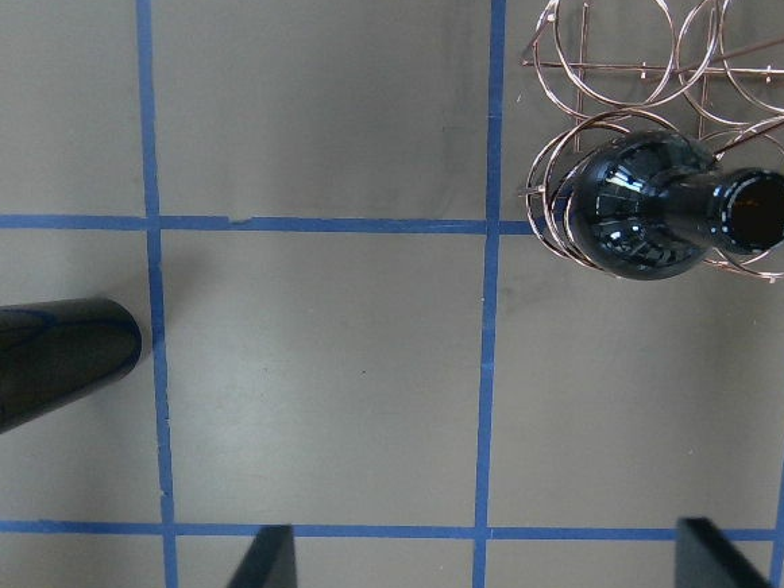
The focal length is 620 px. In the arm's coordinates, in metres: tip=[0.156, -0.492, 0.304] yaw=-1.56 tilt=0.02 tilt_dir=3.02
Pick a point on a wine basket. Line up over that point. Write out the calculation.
Wine basket: at (703, 65)
Spot straight below the gripper: (453, 336)
Offset right in the image ≈ 0.137 m
Offset up in the image ≈ 0.167 m
Image right, in the arm's axes = (cos(yaw), sin(yaw)) = (cos(-1.56), sin(-1.56)) = (0.011, -1.000)
Image up, in the arm's axes = (-sin(yaw), cos(yaw)) = (1.000, 0.011)
Move = offset right × image right + offset up × image up = 0.137 × (0.011, -1.000) + 0.167 × (1.000, 0.011) = (0.169, -0.135) m
Target = tip + move = (0.156, -0.492) + (0.169, -0.135) = (0.325, -0.627) m
Length of the move = √(0.169² + (-0.135)²) = 0.216 m
Lined up already (within 0.02 m)? 0.216 ≥ 0.02, so no
